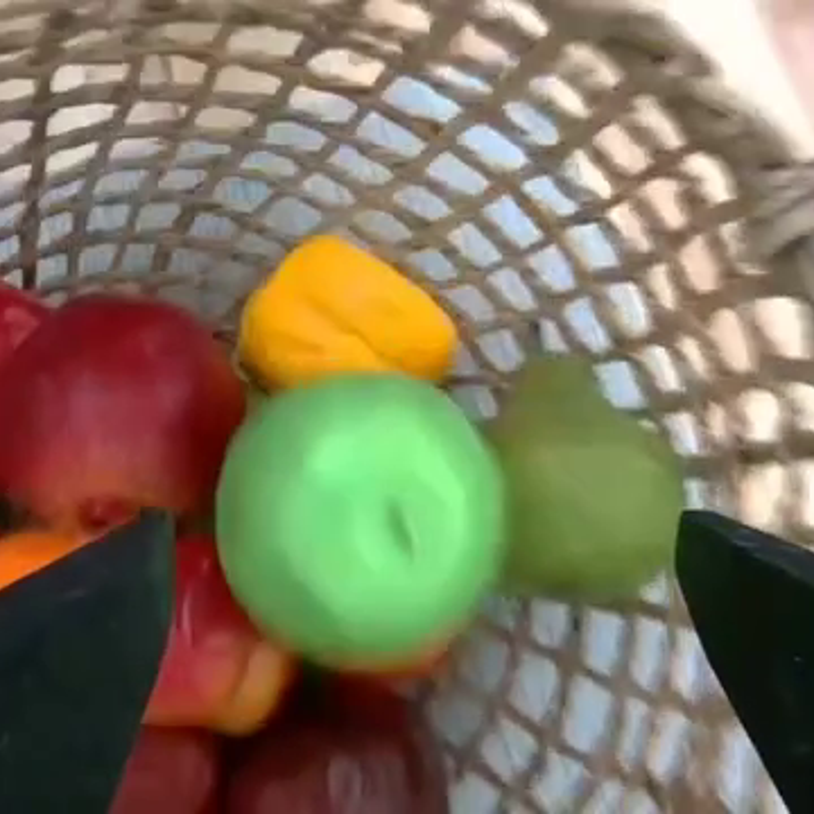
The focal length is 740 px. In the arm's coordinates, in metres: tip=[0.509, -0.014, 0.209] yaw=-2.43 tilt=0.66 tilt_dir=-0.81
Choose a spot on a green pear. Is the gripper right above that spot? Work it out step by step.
Green pear: at (584, 489)
Where the gripper would land: (426, 577)
Offset right in the picture ≈ 0.045 m
Offset up in the picture ≈ 0.026 m
Picture right, in the arm's axes = (cos(yaw), sin(yaw)) = (cos(-2.43), sin(-2.43)) = (-0.757, -0.653)
Picture up, in the arm's axes = (-sin(yaw), cos(yaw)) = (0.653, -0.757)
Move = offset right · picture right + offset up · picture up = 0.045 · (-0.757, -0.653) + 0.026 · (0.653, -0.757) = (-0.017, -0.049) m
Goal = tip + move = (0.509, -0.014) + (-0.017, -0.049) = (0.492, -0.063) m
Distance to move = √((-0.017)² + (-0.049)²) = 0.052 m
Lined up (within 0.02 m)? 0.052 ≥ 0.02, so no
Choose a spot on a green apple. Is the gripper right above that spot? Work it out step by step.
Green apple: at (358, 521)
Where the gripper would land: (426, 577)
Offset right in the picture ≈ -0.017 m
Offset up in the picture ≈ 0.013 m
Picture right, in the arm's axes = (cos(yaw), sin(yaw)) = (cos(-2.43), sin(-2.43)) = (-0.757, -0.653)
Picture up, in the arm's axes = (-sin(yaw), cos(yaw)) = (0.653, -0.757)
Move = offset right · picture right + offset up · picture up = -0.017 · (-0.757, -0.653) + 0.013 · (0.653, -0.757) = (0.021, 0.001) m
Goal = tip + move = (0.509, -0.014) + (0.021, 0.001) = (0.530, -0.013) m
Distance to move = √(0.021² + 0.001²) = 0.021 m
Lined up (within 0.02 m)? 0.021 ≥ 0.02, so no
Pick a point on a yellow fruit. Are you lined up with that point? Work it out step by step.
Yellow fruit: at (340, 315)
Where the gripper would land: (426, 577)
Offset right in the picture ≈ -0.026 m
Offset up in the picture ≈ 0.088 m
Picture right, in the arm's axes = (cos(yaw), sin(yaw)) = (cos(-2.43), sin(-2.43)) = (-0.757, -0.653)
Picture up, in the arm's axes = (-sin(yaw), cos(yaw)) = (0.653, -0.757)
Move = offset right · picture right + offset up · picture up = -0.026 · (-0.757, -0.653) + 0.088 · (0.653, -0.757) = (0.077, -0.050) m
Goal = tip + move = (0.509, -0.014) + (0.077, -0.050) = (0.586, -0.064) m
Distance to move = √(0.077² + (-0.050)²) = 0.092 m
Lined up (within 0.02 m)? 0.092 ≥ 0.02, so no
